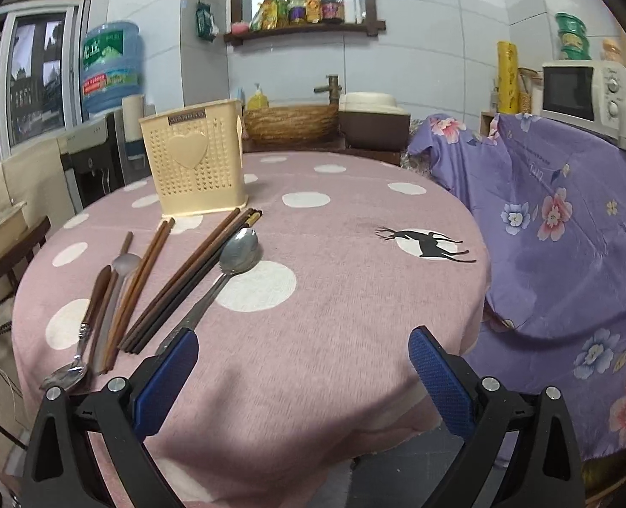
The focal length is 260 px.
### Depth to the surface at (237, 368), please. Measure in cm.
14 cm

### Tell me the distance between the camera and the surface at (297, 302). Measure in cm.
19 cm

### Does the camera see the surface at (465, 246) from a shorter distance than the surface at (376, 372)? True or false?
False

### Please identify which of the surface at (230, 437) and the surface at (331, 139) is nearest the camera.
The surface at (230, 437)

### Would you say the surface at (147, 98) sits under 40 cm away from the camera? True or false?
False

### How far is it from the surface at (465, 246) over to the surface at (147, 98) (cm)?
121 cm

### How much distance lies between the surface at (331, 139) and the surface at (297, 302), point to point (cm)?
87 cm

